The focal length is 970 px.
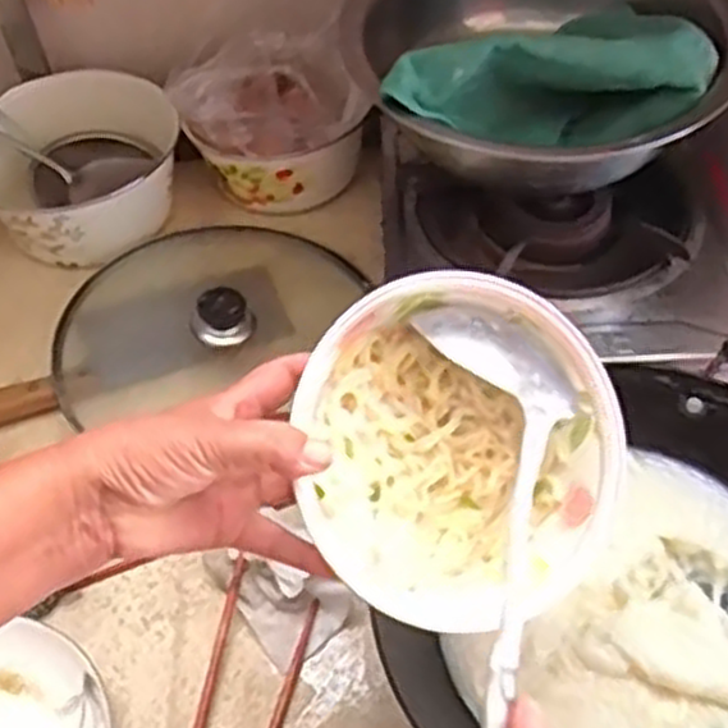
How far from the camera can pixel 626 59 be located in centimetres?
72.7

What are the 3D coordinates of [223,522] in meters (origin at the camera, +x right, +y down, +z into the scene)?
(-0.071, 0.080, 0.489)

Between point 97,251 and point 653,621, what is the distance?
605 mm

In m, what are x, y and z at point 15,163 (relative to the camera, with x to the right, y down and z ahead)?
(-0.352, -0.203, 0.971)

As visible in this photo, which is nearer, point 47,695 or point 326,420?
point 326,420

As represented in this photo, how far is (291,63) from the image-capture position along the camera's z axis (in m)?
0.96

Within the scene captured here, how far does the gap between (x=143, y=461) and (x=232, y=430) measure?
0.04 metres

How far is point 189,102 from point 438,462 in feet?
1.81

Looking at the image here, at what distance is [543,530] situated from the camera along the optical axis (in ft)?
1.72

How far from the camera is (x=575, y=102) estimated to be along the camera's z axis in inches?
32.18

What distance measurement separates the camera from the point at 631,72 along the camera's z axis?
0.73 metres

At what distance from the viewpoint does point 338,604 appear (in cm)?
71.8

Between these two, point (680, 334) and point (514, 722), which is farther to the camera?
point (680, 334)

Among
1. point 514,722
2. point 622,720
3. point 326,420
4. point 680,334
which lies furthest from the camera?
point 680,334

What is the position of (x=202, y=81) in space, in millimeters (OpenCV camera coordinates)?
(-154, -270, 921)

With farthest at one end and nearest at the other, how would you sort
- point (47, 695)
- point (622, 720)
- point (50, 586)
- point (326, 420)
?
1. point (47, 695)
2. point (622, 720)
3. point (326, 420)
4. point (50, 586)

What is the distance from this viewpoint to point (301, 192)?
966 millimetres

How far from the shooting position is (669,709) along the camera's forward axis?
1.989ft

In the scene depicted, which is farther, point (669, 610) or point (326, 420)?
point (669, 610)

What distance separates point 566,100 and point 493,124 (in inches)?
2.52

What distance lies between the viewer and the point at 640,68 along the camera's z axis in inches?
28.71

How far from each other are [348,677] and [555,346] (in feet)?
1.04

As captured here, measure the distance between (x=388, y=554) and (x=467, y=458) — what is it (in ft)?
0.21
